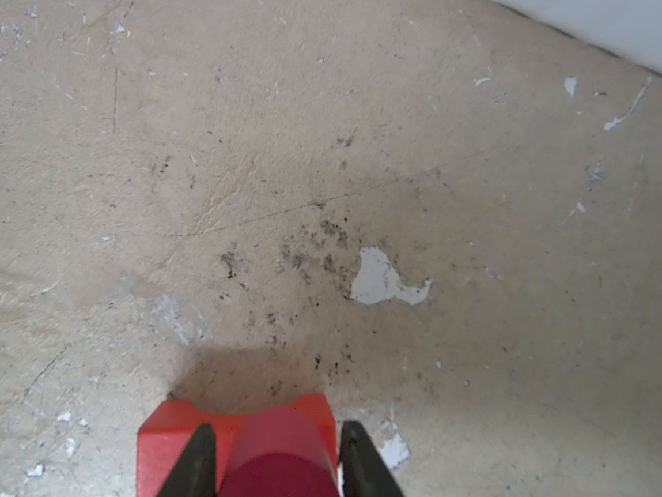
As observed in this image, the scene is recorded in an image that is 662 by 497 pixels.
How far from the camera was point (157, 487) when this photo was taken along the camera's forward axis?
11.2 centimetres

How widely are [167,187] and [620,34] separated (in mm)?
181

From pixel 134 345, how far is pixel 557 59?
20.4 cm

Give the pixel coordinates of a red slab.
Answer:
(166,450)

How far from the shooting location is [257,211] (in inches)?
5.96

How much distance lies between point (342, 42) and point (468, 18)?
5.5 cm

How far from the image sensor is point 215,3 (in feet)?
0.504

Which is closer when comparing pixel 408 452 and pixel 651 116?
pixel 408 452

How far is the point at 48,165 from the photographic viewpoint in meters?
0.139

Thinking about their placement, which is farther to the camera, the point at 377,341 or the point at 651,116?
the point at 651,116

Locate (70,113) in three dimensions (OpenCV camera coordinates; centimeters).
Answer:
(-10.6, -5.2, 14.2)

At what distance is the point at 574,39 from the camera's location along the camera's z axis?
0.578 feet

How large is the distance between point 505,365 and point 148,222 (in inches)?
5.80

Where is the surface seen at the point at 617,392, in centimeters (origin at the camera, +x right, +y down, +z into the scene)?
(10.7, 5.0, 16.9)

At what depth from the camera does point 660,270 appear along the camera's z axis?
174mm

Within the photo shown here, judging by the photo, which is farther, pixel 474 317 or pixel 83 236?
pixel 474 317

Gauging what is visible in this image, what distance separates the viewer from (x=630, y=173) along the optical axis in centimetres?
17.5

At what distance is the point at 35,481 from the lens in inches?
5.25
